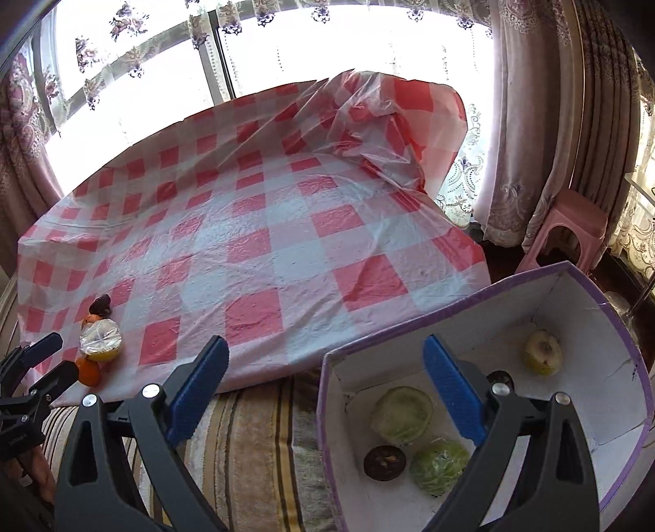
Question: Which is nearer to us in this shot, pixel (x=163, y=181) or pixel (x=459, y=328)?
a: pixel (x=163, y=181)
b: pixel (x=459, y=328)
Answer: b

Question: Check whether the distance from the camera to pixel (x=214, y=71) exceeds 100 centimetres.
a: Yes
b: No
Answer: b

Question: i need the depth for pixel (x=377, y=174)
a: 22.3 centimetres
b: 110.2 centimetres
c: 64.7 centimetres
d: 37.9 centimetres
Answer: d

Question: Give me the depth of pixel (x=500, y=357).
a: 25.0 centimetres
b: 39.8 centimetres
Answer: a

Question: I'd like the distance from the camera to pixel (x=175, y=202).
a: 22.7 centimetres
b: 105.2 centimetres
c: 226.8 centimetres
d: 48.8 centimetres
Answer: d

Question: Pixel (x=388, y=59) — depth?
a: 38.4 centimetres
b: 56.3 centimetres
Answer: b

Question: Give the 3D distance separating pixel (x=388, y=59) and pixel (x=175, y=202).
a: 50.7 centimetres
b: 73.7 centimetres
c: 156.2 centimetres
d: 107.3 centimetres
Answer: b

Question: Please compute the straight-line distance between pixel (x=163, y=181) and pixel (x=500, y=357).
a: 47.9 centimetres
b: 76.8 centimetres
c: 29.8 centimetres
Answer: b

